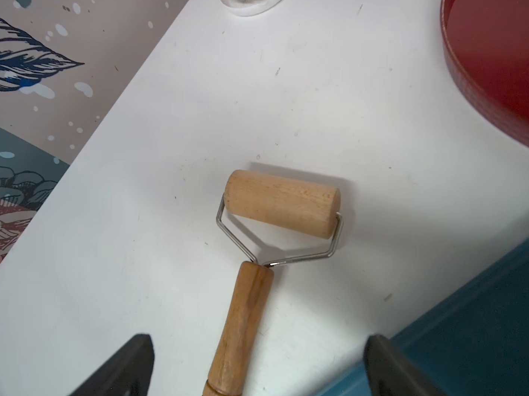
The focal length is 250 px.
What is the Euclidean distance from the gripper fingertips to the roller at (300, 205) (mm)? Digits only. 114
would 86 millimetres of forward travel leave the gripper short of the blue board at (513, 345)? no
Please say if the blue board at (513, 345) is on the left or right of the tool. right
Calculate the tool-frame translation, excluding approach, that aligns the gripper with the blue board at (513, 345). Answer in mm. right: 155; down: 52
